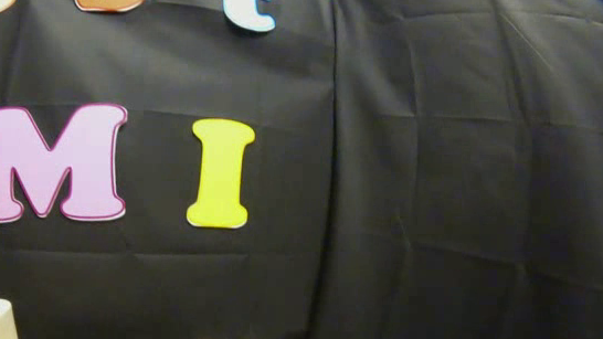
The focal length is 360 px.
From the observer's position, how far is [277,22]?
1206 millimetres

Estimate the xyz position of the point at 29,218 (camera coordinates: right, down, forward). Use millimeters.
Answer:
(-598, 96, 614)

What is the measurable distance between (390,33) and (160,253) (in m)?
1.191

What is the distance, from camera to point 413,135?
3.582ft

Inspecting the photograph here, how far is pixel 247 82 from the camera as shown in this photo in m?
1.056

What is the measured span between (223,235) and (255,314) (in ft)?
0.950

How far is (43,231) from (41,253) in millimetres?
60

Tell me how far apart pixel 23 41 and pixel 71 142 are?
0.353 m

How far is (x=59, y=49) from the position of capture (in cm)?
69.5

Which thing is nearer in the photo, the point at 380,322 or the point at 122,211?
the point at 122,211

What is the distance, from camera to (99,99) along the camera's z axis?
2.465 feet

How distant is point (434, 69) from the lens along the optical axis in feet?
3.641

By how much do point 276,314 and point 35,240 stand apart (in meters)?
0.733

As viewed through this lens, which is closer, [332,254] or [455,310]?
[455,310]

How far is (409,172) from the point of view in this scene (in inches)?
41.96

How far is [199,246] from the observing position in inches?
34.08

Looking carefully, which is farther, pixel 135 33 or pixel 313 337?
pixel 313 337

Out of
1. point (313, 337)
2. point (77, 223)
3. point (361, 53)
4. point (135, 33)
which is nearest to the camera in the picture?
point (77, 223)

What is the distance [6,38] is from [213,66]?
0.585m

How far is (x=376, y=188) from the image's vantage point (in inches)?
43.65

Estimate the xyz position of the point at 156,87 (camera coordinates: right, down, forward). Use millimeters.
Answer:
(-355, -258, 857)

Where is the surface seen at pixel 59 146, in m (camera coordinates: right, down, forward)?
(-0.536, -0.089, 0.675)

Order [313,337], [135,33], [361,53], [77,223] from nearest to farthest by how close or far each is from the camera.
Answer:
[77,223] → [135,33] → [313,337] → [361,53]
